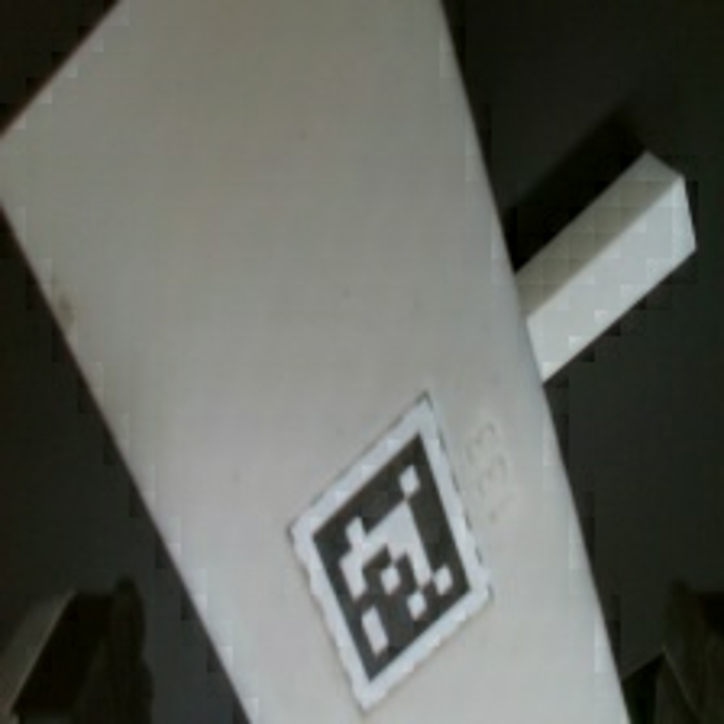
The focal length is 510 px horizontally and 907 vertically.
- point column 37, row 153 range from camera: 67 millimeters
- point column 625, row 576 depth from viewpoint: 299 millimeters
- farther from viewpoint point column 75, row 117 vs point column 686, row 321: Point column 686, row 321
- depth to point column 289, row 518: 81 millimeters
